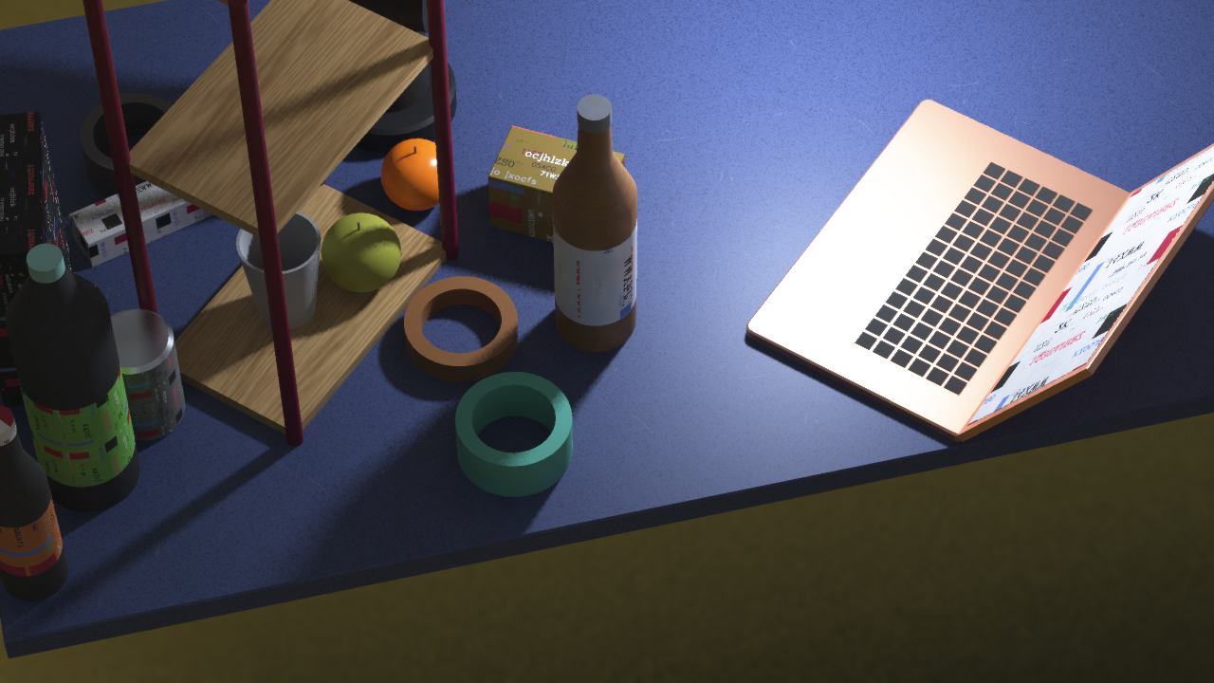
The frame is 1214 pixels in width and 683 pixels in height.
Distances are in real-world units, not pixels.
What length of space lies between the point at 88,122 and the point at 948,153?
2.740ft

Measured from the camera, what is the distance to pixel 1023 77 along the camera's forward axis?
128.70 inches

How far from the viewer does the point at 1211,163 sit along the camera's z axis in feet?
9.828

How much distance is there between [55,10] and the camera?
4152mm

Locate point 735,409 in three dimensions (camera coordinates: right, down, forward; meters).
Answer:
(0.118, 0.062, 3.020)

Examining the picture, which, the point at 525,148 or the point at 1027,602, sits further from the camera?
the point at 1027,602

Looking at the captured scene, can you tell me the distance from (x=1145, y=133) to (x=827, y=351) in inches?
16.84

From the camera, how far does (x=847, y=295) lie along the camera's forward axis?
3.086 metres

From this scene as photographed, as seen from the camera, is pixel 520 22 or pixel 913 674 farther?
pixel 913 674

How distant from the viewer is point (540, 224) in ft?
10.251

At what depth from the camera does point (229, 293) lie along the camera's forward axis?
3.087 m

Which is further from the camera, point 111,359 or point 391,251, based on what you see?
point 391,251

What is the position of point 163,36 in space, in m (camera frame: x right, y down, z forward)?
(-0.447, -0.307, 3.304)

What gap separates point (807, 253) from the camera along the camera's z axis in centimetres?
311.6

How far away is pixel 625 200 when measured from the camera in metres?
2.915

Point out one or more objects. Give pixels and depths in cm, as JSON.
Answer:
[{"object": "bottle", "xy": [72, 384], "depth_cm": 280.1}]

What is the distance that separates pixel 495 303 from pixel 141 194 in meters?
0.362

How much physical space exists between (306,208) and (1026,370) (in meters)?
0.711
